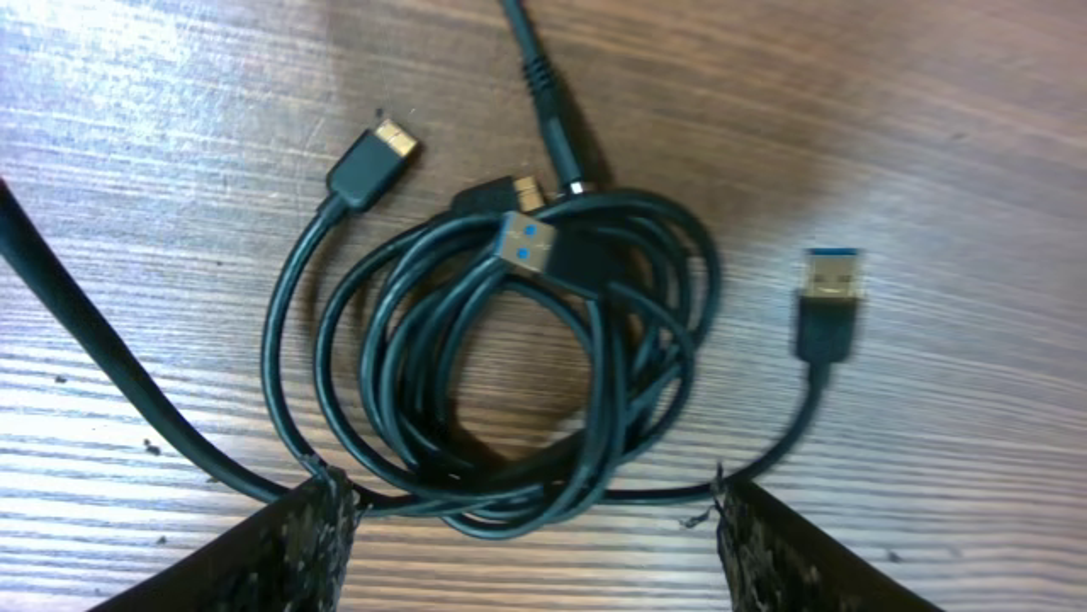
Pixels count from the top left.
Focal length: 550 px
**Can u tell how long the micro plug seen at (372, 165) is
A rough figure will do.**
3 cm.

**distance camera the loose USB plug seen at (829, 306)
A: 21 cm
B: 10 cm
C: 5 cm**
A: 21 cm

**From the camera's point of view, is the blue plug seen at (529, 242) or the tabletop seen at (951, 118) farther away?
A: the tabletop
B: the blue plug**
A: the tabletop

